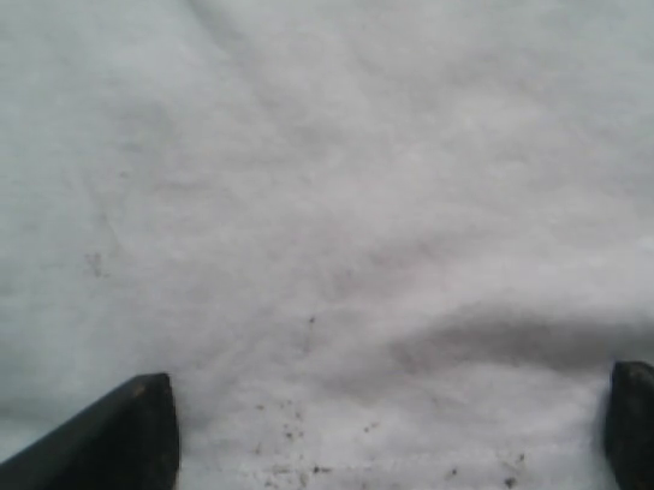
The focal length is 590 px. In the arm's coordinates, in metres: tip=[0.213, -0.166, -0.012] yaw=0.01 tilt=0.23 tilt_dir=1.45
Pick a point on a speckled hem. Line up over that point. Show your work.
Speckled hem: pixel (385, 461)
Spot straight below the gripper: (390, 405)
Error right in the picture ≈ -0.001 m
Error up in the picture ≈ -0.012 m
Picture right, in the arm's axes = (cos(yaw), sin(yaw)) = (cos(0.01), sin(0.01)) = (1.000, 0.010)
Picture up, in the arm's axes = (-sin(yaw), cos(yaw)) = (-0.010, 1.000)
Move = error right × picture right + error up × picture up = -0.001 × (1.000, 0.010) + (-0.012) × (-0.010, 1.000) = (-0.001, -0.012) m
New position = tip + move = (0.213, -0.166) + (-0.001, -0.012) = (0.212, -0.178) m
Length of the move = √((-0.001)² + (-0.012)²) = 0.012 m
Lined up already (within 0.02 m)? 0.012 < 0.02, so yes
